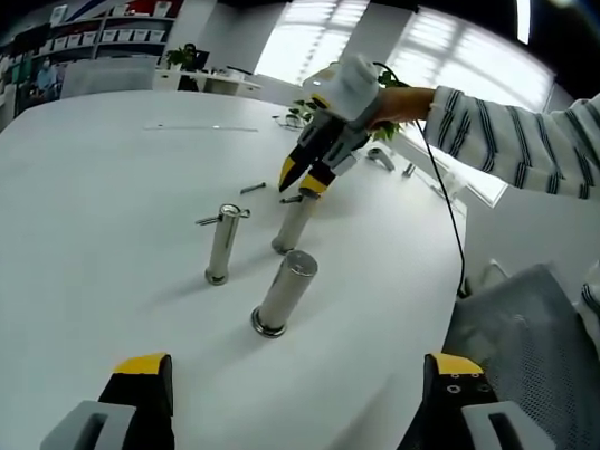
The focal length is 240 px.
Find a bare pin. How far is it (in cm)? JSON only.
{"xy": [284, 295], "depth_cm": 13.5}
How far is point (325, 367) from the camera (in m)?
0.16
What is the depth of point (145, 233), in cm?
17.9
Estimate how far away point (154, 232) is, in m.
0.18
